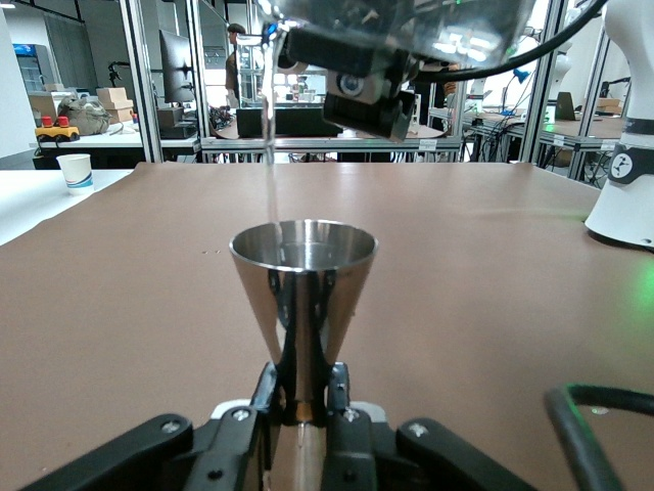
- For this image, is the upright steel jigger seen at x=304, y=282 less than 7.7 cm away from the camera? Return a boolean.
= False
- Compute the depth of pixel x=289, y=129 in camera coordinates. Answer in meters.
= 1.816
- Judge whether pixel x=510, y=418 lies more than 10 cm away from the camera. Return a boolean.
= True
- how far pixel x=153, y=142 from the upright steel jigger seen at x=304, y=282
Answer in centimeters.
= 119.9
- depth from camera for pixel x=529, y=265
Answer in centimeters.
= 54.9
